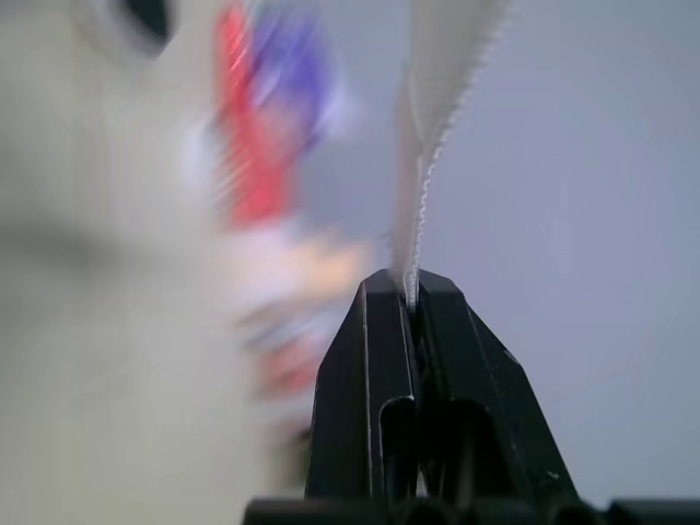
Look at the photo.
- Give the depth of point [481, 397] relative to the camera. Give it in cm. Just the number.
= 6.0
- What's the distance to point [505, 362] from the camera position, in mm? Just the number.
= 66
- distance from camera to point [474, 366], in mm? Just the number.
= 64
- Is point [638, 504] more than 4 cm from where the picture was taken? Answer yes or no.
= yes
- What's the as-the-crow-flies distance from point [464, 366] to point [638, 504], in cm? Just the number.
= 2.6
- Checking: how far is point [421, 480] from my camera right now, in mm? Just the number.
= 67
